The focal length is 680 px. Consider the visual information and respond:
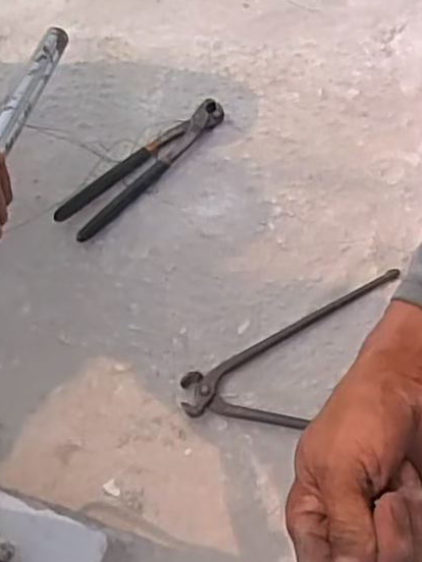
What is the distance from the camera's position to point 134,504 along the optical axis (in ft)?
2.010

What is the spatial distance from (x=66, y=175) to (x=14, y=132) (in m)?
0.173

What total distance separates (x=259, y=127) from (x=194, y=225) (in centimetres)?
15.3

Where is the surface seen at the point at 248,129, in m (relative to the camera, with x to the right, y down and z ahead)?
(0.044, -0.180, 0.792)

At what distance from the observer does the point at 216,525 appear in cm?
59.3

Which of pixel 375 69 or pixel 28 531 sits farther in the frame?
pixel 375 69

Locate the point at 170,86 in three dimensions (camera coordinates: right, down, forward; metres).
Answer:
(-0.050, -0.246, 0.847)

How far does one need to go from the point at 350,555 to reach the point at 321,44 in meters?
0.680

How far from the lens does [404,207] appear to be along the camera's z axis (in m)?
0.710

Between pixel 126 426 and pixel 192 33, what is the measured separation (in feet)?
1.714

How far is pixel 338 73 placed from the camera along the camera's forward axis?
0.818 metres

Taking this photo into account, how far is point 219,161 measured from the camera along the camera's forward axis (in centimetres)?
77.9

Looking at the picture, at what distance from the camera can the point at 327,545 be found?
34.9 centimetres

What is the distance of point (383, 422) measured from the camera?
34.7 cm

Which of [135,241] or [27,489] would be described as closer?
[27,489]

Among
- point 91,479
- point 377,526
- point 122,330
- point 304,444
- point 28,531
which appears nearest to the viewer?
point 377,526

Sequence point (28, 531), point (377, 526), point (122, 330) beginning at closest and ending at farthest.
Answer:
1. point (377, 526)
2. point (28, 531)
3. point (122, 330)

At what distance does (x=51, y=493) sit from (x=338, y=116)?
50.4cm

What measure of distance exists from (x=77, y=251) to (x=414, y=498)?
0.487m

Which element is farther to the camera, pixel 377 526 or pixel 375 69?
pixel 375 69

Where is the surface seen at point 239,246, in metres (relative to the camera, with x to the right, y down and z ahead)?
(0.031, -0.037, 0.722)

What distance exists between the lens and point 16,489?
2.074 feet

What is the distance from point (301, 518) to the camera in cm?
35.8
